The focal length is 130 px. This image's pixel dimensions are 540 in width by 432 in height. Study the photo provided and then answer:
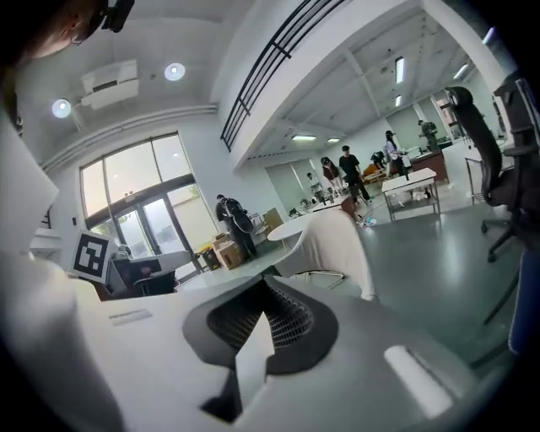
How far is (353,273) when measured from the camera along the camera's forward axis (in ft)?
1.26

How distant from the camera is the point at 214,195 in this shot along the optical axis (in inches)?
135.88

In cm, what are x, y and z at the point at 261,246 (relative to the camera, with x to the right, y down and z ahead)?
(-18.2, 89.7, 337.2)

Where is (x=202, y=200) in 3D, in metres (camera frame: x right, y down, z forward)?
(-1.924, -0.385, 3.488)

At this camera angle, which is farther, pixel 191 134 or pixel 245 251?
pixel 191 134

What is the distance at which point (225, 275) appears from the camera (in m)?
2.42

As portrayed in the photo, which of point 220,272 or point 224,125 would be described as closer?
point 220,272

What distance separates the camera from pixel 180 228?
3.06m

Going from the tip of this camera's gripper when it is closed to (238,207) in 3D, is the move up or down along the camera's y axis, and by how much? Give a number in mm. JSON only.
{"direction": "up", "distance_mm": 175}

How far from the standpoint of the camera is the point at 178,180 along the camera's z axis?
3.19 meters

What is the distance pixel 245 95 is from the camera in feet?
7.49

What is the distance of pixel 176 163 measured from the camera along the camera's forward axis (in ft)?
10.61

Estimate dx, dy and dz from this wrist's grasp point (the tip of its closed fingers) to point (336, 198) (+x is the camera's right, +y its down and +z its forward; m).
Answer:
(1.160, -0.304, 1.891)

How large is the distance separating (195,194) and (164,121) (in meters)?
2.61

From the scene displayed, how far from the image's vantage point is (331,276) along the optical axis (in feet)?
3.67

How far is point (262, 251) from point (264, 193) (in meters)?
2.01

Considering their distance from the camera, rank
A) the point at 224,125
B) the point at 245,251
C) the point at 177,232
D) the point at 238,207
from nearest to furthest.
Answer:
the point at 238,207
the point at 245,251
the point at 177,232
the point at 224,125

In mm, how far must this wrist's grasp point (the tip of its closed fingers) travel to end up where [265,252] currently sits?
2857

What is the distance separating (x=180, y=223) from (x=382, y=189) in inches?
169.34

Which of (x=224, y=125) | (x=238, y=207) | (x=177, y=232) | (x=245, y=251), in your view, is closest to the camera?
(x=238, y=207)

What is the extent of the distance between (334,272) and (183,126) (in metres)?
5.26

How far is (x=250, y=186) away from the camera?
158.95 inches

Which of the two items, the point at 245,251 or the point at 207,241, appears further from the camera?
the point at 207,241

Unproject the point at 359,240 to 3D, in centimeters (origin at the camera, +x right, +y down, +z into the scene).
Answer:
(28.3, 8.2, 34.0)

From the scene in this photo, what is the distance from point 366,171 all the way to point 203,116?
689.1cm

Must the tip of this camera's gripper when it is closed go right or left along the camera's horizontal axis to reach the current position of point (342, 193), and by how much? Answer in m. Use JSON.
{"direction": "right", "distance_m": 1.320}

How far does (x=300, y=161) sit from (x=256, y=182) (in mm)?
2664
